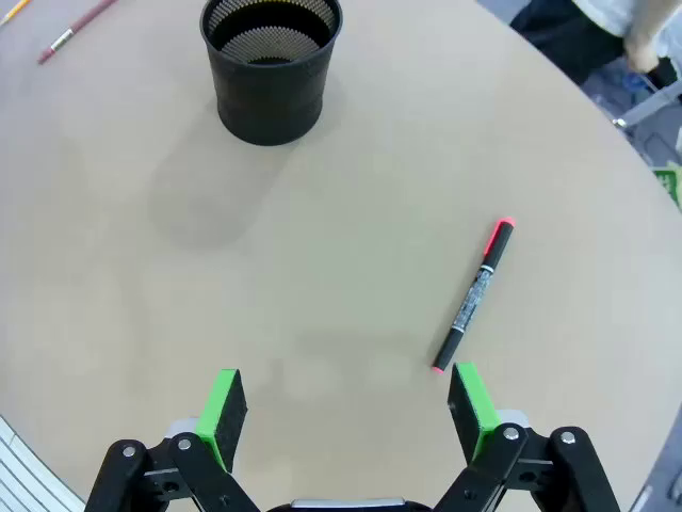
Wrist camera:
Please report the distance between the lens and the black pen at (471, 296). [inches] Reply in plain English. Close to 10.9 inches.
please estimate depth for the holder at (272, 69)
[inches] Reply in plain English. 7.3 inches, roughly.
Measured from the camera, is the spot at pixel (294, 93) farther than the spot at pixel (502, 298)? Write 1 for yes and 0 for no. 0
